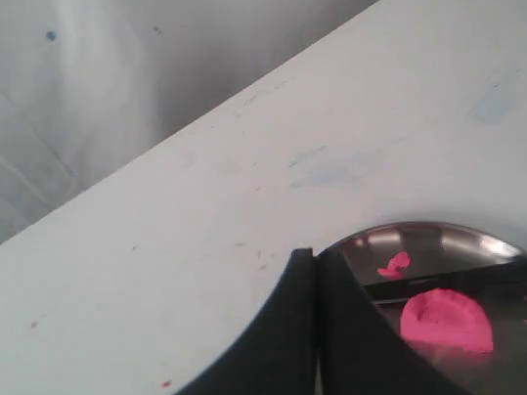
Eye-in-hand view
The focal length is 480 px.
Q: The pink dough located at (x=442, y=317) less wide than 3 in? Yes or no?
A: yes
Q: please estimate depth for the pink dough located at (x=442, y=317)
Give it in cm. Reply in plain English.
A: The range from the camera to the pink dough located at (x=442, y=317) is 37.3 cm.
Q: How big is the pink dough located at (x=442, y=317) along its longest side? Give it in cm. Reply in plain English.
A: A ruler laid along the pink dough located at (x=442, y=317) would read about 6.5 cm.
